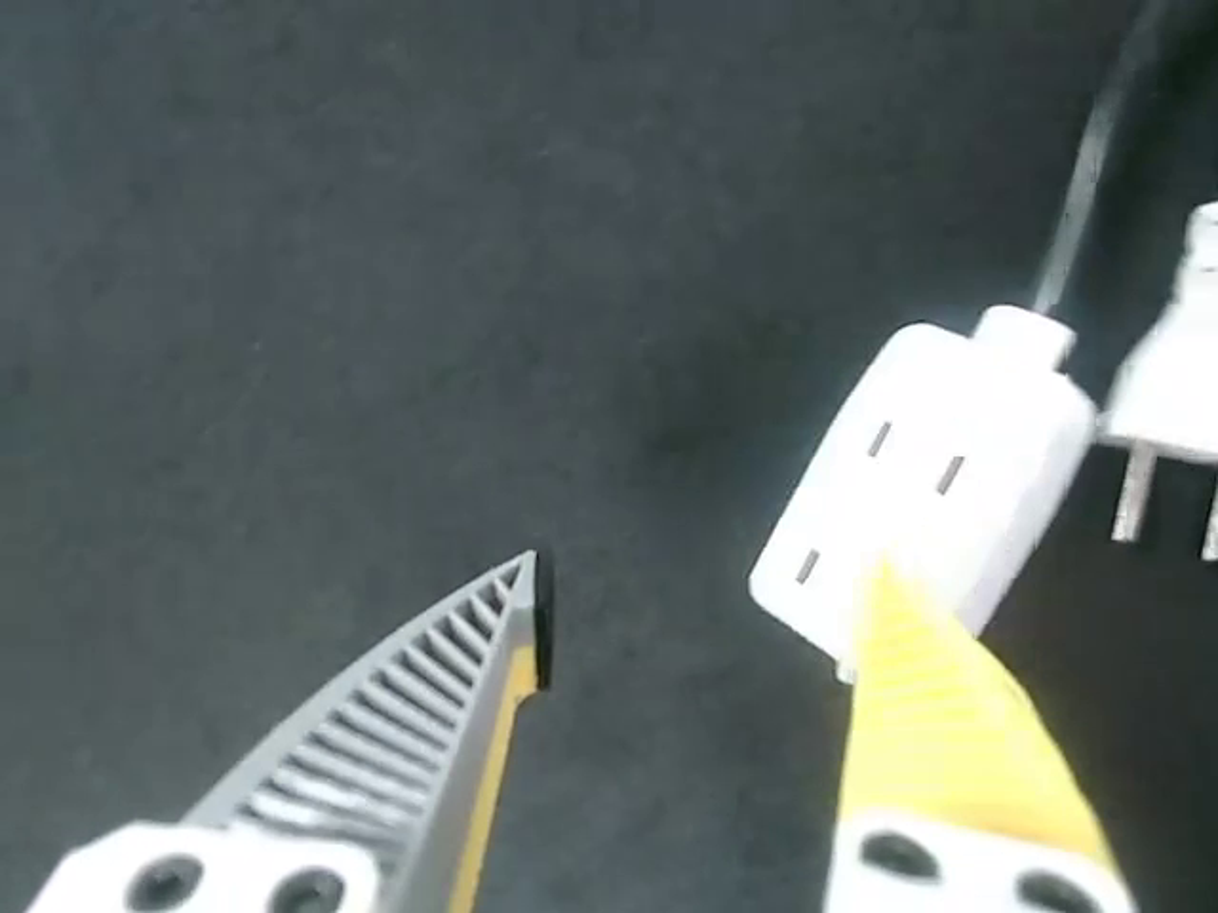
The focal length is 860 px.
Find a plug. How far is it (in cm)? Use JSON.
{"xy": [944, 465], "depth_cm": 12.3}
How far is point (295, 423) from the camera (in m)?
0.169
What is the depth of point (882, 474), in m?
0.123
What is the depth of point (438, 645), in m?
0.102
